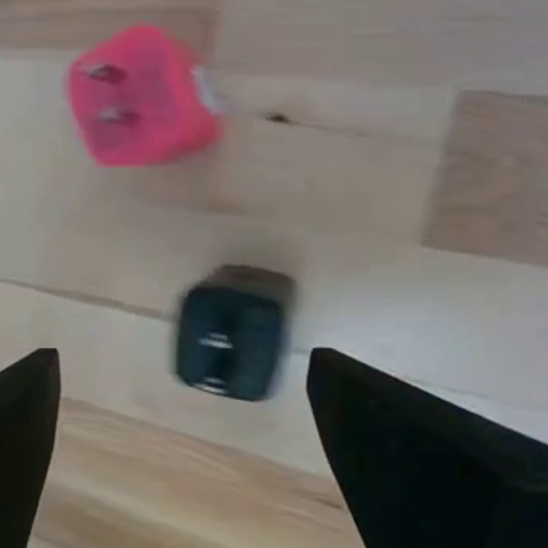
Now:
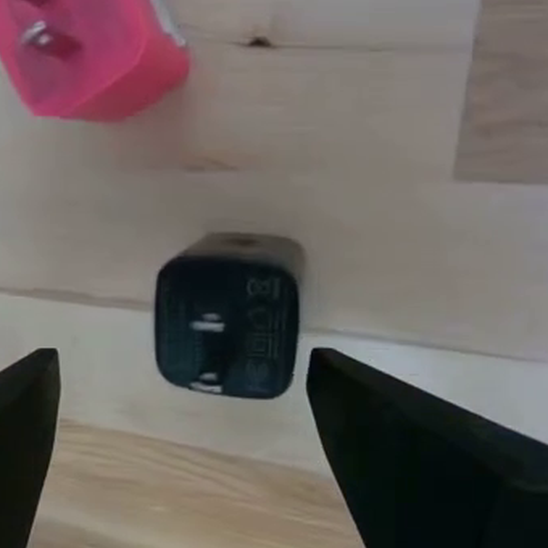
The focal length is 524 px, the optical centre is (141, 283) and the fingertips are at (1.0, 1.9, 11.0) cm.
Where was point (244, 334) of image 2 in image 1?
[244, 351]
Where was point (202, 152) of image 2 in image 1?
[223, 198]
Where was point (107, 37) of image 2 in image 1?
[162, 115]
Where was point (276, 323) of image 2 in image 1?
[270, 345]
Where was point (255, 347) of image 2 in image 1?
[252, 362]
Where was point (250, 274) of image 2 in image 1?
[255, 305]
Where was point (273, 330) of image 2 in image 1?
[267, 350]
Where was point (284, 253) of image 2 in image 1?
[280, 289]
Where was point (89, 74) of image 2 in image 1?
[144, 140]
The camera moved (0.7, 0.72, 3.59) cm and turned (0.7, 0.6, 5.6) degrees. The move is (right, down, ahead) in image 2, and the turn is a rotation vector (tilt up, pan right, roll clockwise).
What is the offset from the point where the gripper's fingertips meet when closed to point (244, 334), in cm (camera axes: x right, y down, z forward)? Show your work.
Match in image 1: (244, 351)
Lens distortion: small, but the shift is too small to rely on once the turn is undone
Depth ~ 11.4 cm
Right of the camera = (x - centre x) * depth / focal length = (244 - 141) * 11.4 / 524 = 2.2 cm
Down from the camera = (y - centre y) * depth / focal length = (334 - 283) * 11.4 / 524 = 1.1 cm
From the fingertips = (right, down, depth) - fingertips = (2.2, 1.1, 11.4) - (1.0, 1.9, 11.0) = (1.2, -0.8, 0.4) cm
Between the fingers? maybe
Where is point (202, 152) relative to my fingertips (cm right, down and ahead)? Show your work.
Match in image 1: (223, 198)
Lens distortion: small
Corrected for the turn = (223, 198) rotated by (-0.7, -0.6, -5.6) degrees = (209, 197)
Disparity in y = 197 - 152 = 45 px
Pixels from centre = 197 - 283 = -86 px
Depth = (focal length * move down - pixels from centre * move ahead) / disparity = (524 * 0.72 - (-86) * 3.59) / 45 = (377.28 - (-308.74)) / 45 = 686.02 / 45 = 15.2 cm
Right of the camera = (x - centre x) * depth / focal length = (202 - 141) * 15.2 / 524 = 1.8 cm
Down from the camera = (y - centre y) * depth / focal length = (152 - 283) * 15.2 / 524 = -3.8 cm
From the fingertips = (right, down, depth) - fingertips = (1.8, -3.8, 15.2) - (1.0, 1.9, 11.0) = (0.8, -5.7, 4.2) cm
Between the fingers? no
